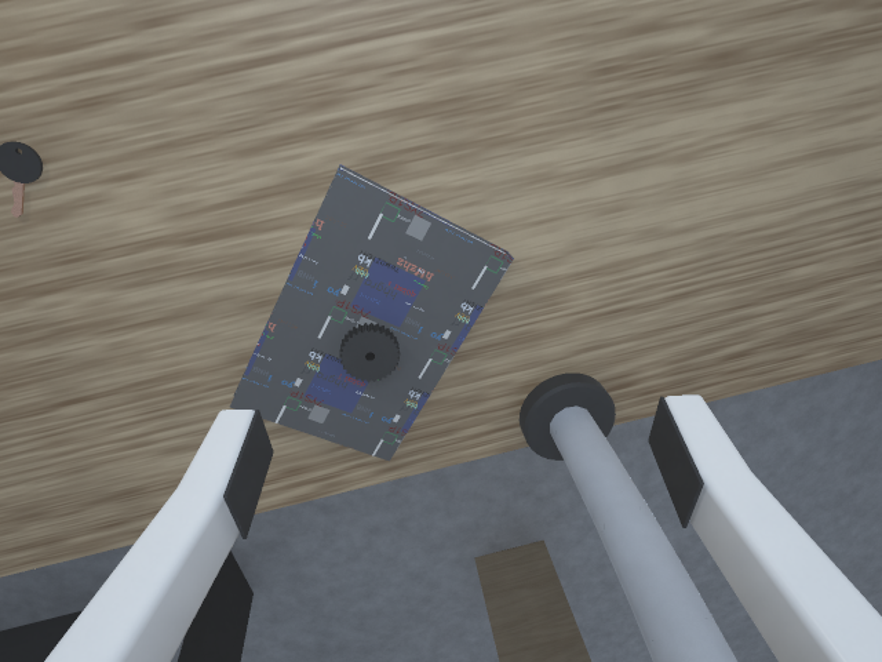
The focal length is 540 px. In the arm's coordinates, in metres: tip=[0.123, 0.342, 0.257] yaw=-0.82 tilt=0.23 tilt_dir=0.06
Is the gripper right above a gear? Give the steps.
Gear: at (370, 352)
Where the gripper would land: (389, 184)
Error right in the image ~ -0.029 m
Error up in the image ~ -0.123 m
Image right, in the arm's axes = (cos(yaw), sin(yaw)) = (cos(-0.82), sin(-0.82)) = (0.682, -0.731)
Image up, in the arm's axes = (-sin(yaw), cos(yaw)) = (0.731, 0.682)
Move = error right * image right + error up * image up = -0.029 * (0.682, -0.731) + (-0.123) * (0.731, 0.682) = (-0.110, -0.063) m
Target = tip + move = (0.123, 0.342) + (-0.110, -0.063) = (0.013, 0.279) m
Length of the move = sqrt((-0.110)**2 + (-0.063)**2) = 0.127 m
Lined up (within 0.02 m)? 0.127 >= 0.02, so no
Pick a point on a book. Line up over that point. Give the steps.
Book: at (368, 282)
Where the gripper would land: (389, 184)
Error right in the image ~ -0.023 m
Error up in the image ~ -0.069 m
Image right, in the arm's axes = (cos(yaw), sin(yaw)) = (cos(-0.82), sin(-0.82)) = (0.682, -0.731)
Image up, in the arm's axes = (-sin(yaw), cos(yaw)) = (0.731, 0.682)
Move = error right * image right + error up * image up = -0.023 * (0.682, -0.731) + (-0.069) * (0.731, 0.682) = (-0.066, -0.030) m
Target = tip + move = (0.123, 0.342) + (-0.066, -0.030) = (0.057, 0.312) m
Length of the move = sqrt((-0.066)**2 + (-0.030)**2) = 0.072 m
Lined up before moving (within 0.02 m)? 0.072 >= 0.02, so no
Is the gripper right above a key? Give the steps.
Key: at (19, 170)
Where the gripper would land: (389, 184)
Error right in the image ~ -0.247 m
Error up in the image ~ 0.030 m
Image right, in the arm's axes = (cos(yaw), sin(yaw)) = (cos(-0.82), sin(-0.82)) = (0.682, -0.731)
Image up, in the arm's axes = (-sin(yaw), cos(yaw)) = (0.731, 0.682)
Move = error right * image right + error up * image up = -0.247 * (0.682, -0.731) + 0.030 * (0.731, 0.682) = (-0.147, 0.201) m
Target = tip + move = (0.123, 0.342) + (-0.147, 0.201) = (-0.024, 0.543) m
Length of the move = sqrt((-0.147)**2 + 0.201**2) = 0.249 m
Lined up (within 0.02 m)? 0.249 >= 0.02, so no
